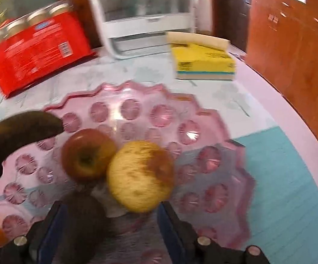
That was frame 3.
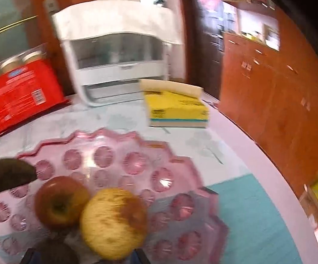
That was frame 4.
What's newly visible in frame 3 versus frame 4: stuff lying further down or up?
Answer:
down
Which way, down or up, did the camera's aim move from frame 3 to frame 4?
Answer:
up
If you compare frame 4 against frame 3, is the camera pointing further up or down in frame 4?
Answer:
up
